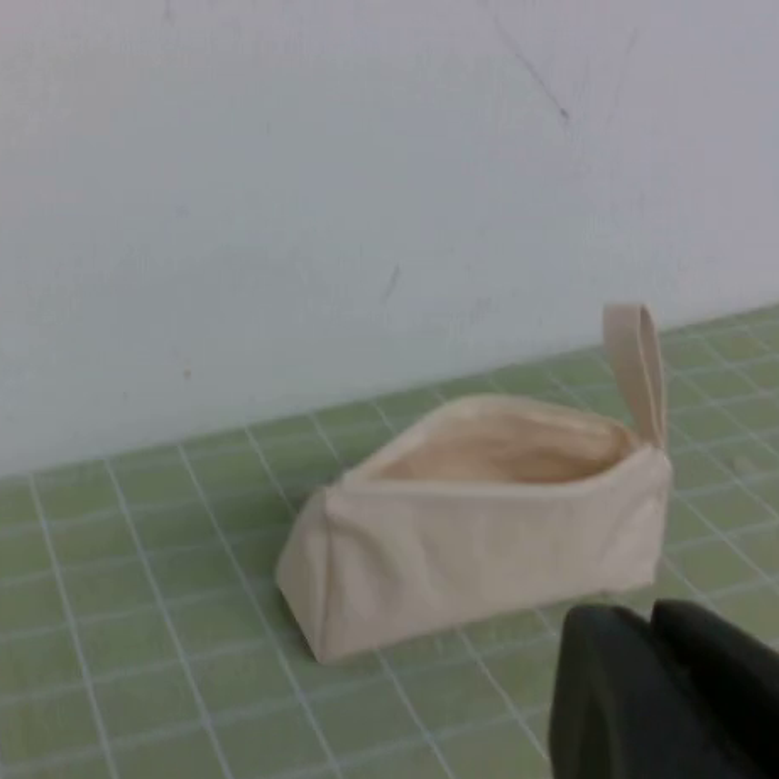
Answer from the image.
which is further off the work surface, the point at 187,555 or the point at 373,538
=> The point at 373,538.
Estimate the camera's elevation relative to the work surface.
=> 39 cm.
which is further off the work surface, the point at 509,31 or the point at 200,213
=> The point at 509,31.
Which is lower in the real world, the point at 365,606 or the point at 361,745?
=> The point at 361,745.
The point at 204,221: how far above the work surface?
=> 14 cm.
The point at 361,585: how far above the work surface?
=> 5 cm.
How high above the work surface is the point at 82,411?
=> 3 cm.
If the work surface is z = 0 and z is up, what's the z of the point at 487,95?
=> 20 cm.
